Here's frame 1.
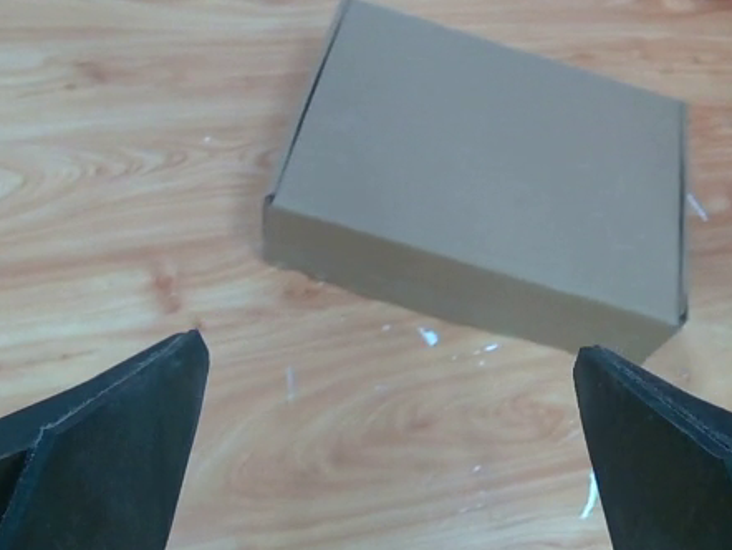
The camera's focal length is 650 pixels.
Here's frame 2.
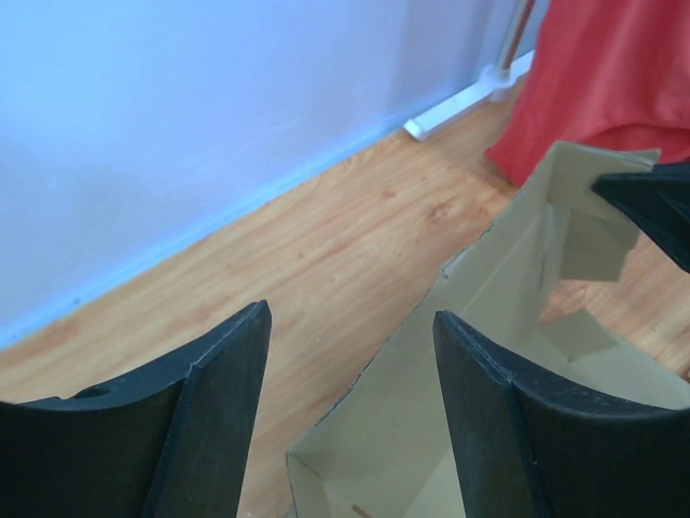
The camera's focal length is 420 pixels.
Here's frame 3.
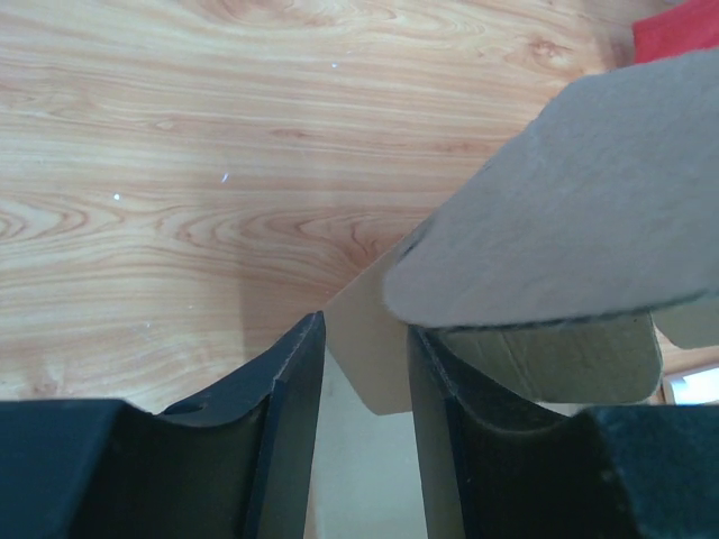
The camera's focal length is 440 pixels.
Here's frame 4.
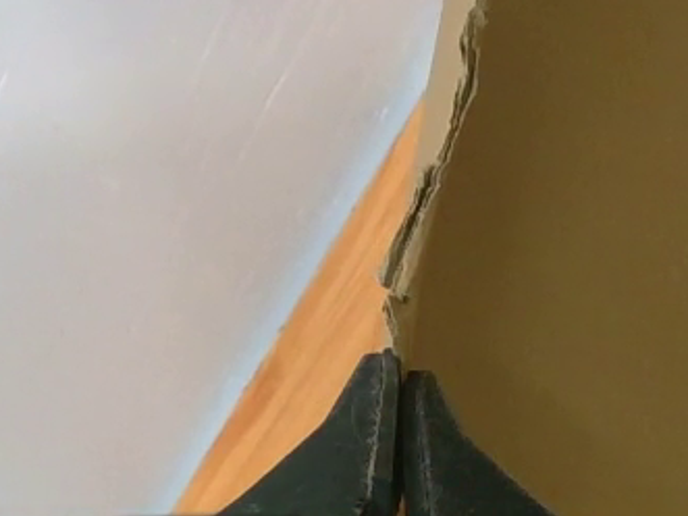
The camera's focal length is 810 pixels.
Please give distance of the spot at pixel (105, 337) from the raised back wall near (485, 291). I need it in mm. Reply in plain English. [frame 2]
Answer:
Taking depth into account, the spot at pixel (105, 337) and the raised back wall near (485, 291) are 430 mm apart.
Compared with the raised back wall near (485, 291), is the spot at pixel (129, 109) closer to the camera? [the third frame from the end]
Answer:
no
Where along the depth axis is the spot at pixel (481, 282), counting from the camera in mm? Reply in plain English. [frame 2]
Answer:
The distance between the lens and the spot at pixel (481, 282) is 271 mm.
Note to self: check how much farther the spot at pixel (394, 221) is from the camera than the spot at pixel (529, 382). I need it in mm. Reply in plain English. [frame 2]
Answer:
Subtracting the depth of the spot at pixel (529, 382) from that of the spot at pixel (394, 221) gives 475 mm.
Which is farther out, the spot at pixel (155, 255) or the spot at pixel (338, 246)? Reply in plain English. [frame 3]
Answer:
As for the spot at pixel (155, 255) and the spot at pixel (338, 246), the farther away is the spot at pixel (338, 246).
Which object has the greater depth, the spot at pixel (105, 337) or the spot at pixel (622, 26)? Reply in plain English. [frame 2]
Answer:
Between the spot at pixel (105, 337) and the spot at pixel (622, 26), the greater distance from the camera belongs to the spot at pixel (105, 337).
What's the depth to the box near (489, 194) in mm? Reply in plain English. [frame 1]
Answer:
The z-distance from the camera to the box near (489, 194) is 396 mm.
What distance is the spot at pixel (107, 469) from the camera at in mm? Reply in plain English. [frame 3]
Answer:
The distance from the camera to the spot at pixel (107, 469) is 33 mm.
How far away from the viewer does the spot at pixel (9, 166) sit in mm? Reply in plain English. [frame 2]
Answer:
The camera sees the spot at pixel (9, 166) at a depth of 359 mm.
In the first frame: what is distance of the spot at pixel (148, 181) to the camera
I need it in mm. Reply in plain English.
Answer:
The z-distance from the camera to the spot at pixel (148, 181) is 436 mm.
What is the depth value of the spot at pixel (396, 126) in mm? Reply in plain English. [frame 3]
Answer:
The camera is separated from the spot at pixel (396, 126) by 345 mm.
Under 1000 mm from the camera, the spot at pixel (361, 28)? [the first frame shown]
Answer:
yes
